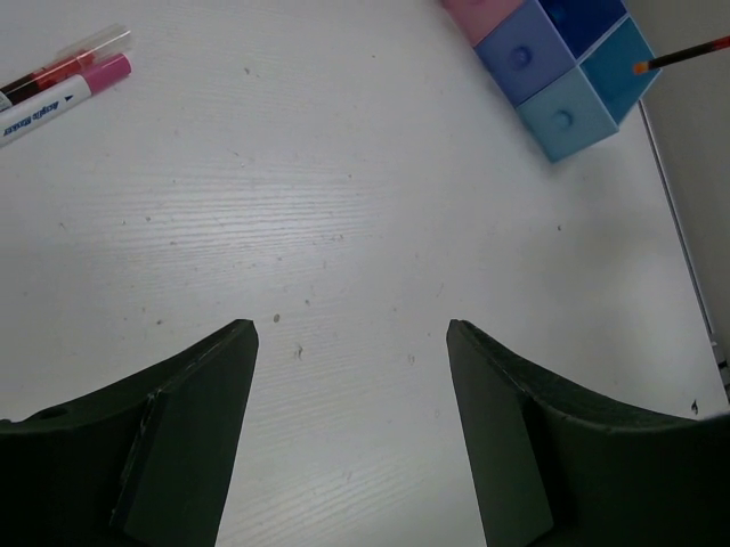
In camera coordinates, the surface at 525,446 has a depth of 7.6 centimeters.
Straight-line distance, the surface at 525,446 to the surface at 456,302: 30.0 centimeters.
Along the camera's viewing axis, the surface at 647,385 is 48.2 centimeters out.
